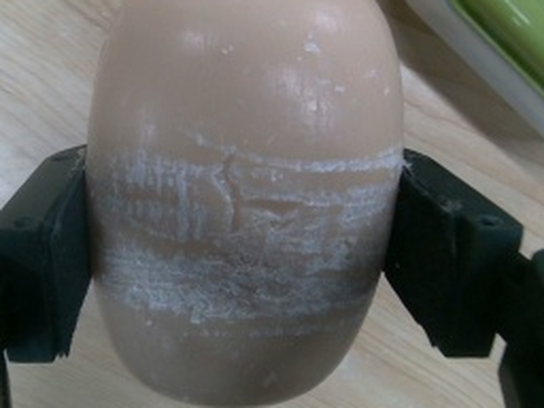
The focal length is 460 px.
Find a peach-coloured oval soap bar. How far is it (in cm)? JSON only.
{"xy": [243, 156], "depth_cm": 6.9}
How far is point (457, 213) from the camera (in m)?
0.071
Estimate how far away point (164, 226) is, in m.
0.073
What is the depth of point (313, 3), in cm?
6.7
